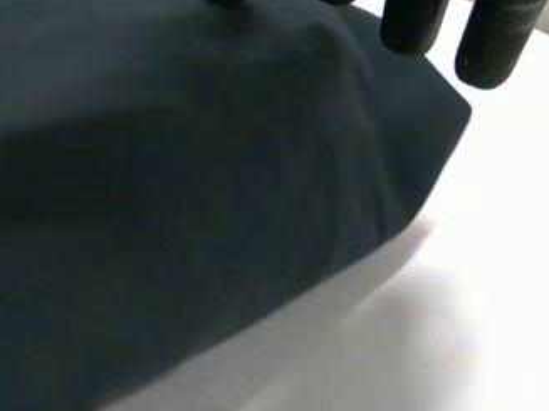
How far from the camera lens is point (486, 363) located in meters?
0.206

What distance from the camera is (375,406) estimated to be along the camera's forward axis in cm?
17.7

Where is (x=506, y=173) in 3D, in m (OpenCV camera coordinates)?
(0.112, -0.015, 0.335)

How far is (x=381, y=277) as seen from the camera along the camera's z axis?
0.222 m

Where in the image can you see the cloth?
(98, 207)

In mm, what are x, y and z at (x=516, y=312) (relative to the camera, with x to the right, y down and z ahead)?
(83, 37, 235)

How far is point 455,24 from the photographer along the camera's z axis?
1.878 ft

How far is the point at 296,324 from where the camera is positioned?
0.193 meters

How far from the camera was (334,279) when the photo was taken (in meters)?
0.212

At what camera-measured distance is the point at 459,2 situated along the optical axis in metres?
0.637

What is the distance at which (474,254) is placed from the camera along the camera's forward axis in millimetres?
261
